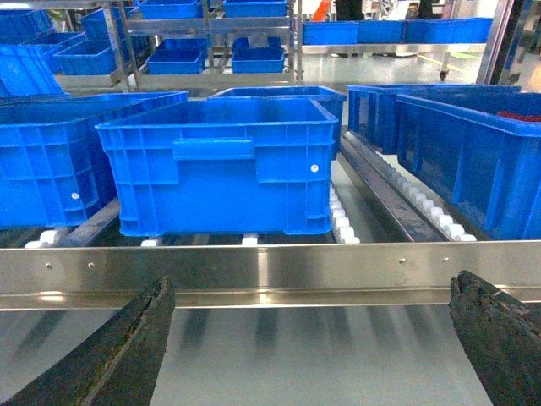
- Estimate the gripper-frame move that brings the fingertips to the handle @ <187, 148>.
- left by 12.9 centimeters, then down by 7.6 centimeters, then forward by 33.0 centimeters
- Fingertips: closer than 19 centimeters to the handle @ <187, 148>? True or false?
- false
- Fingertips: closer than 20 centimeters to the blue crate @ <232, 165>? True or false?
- false
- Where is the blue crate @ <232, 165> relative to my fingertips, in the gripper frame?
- left by 7.5 centimeters, then down by 10.3 centimeters, then forward by 33.9 centimeters
